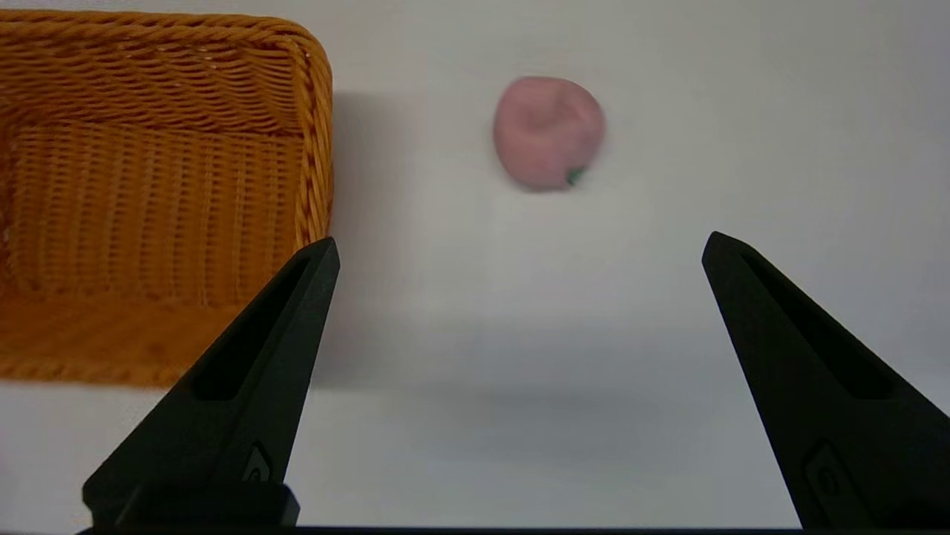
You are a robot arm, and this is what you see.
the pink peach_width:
6.7 centimeters
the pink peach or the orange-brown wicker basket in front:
the pink peach
